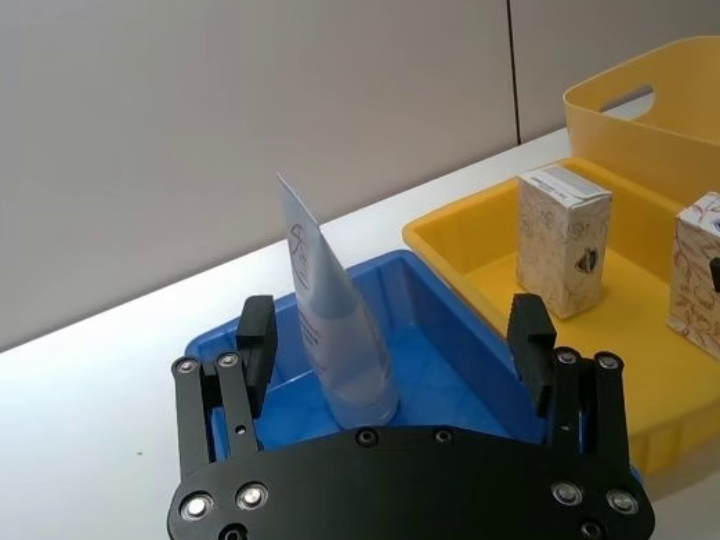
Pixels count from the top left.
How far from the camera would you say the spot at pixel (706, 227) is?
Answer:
29 centimeters
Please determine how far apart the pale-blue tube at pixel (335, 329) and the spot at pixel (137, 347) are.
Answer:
26 centimeters
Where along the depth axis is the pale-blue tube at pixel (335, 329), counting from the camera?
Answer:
27 centimeters
